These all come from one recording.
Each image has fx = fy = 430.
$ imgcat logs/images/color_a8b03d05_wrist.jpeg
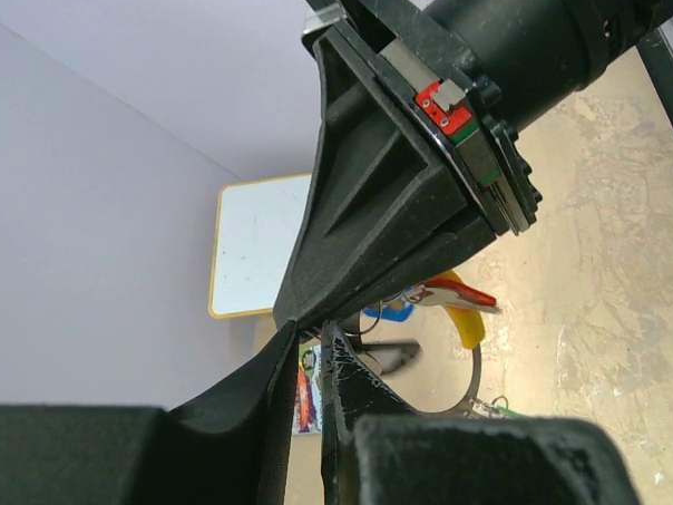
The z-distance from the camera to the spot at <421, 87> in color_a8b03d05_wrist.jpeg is 0.126 metres.
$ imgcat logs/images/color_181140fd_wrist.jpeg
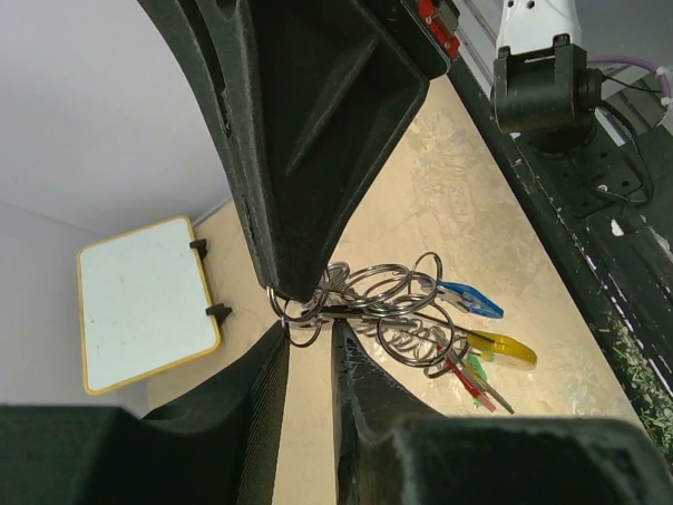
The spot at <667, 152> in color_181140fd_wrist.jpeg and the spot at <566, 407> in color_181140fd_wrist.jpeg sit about 0.270 metres from each other.
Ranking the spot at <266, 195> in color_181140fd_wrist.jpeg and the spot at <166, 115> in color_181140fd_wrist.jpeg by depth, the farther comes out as the spot at <166, 115> in color_181140fd_wrist.jpeg.
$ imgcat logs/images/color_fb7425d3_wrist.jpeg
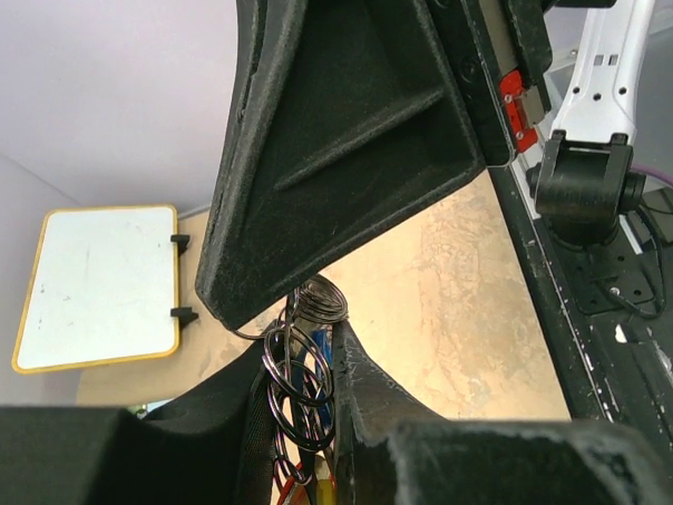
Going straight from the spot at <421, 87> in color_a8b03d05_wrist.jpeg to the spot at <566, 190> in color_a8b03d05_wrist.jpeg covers 0.495 metres.
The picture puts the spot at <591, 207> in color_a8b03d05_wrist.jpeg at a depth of 0.513 metres.
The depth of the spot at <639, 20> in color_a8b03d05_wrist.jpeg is 0.138 metres.
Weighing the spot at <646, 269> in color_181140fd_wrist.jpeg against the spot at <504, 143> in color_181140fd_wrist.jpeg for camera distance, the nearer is the spot at <646, 269> in color_181140fd_wrist.jpeg.
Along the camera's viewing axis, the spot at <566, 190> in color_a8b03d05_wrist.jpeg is 0.543 metres out.
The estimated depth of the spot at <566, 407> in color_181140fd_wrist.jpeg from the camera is 0.417 metres.
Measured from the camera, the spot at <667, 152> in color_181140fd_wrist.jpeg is 0.425 metres away.
